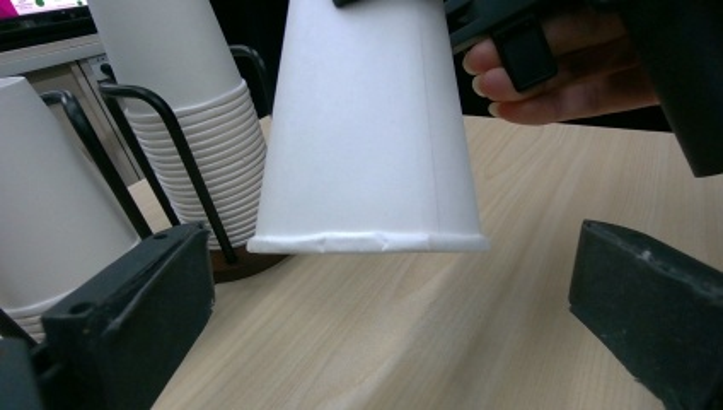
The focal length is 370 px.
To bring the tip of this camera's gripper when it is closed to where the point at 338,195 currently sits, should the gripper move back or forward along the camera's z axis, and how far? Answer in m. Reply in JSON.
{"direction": "back", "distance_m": 0.029}

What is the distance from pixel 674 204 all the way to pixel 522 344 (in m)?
0.167

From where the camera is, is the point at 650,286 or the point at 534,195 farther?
the point at 534,195

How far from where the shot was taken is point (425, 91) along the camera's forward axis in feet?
0.291

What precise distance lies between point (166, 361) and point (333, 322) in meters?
0.133

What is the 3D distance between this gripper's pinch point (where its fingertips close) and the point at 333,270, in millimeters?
136

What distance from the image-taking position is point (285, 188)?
90 mm

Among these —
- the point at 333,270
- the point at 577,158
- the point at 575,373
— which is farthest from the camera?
the point at 577,158

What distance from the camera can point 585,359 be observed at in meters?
0.167

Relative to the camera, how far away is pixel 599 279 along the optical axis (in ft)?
0.292

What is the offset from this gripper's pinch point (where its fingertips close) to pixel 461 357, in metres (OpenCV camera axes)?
(0.038, 0.067, 0.064)

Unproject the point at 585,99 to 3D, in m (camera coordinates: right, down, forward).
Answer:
(0.096, -0.044, 0.156)

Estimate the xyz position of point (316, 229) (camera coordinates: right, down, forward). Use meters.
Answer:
(-0.010, 0.006, 0.083)

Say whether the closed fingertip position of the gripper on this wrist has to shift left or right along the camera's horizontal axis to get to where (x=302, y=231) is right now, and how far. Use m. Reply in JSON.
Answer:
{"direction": "left", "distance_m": 0.024}

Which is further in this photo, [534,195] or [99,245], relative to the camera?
[534,195]

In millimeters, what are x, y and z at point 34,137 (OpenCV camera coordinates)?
(-138, -28, 156)

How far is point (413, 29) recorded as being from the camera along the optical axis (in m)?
0.090

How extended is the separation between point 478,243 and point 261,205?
0.055 m

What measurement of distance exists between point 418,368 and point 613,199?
0.195 metres

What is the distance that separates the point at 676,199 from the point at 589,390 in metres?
0.176

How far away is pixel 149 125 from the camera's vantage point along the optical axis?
0.207 metres

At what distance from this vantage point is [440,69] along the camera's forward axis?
3.65 inches

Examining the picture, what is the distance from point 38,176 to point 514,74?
20.4 centimetres

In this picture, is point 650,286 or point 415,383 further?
point 415,383

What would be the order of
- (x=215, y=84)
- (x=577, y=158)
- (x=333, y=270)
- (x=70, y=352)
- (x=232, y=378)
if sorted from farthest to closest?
1. (x=577, y=158)
2. (x=333, y=270)
3. (x=215, y=84)
4. (x=232, y=378)
5. (x=70, y=352)

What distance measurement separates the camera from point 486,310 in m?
0.198

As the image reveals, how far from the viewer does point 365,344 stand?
19.0 cm
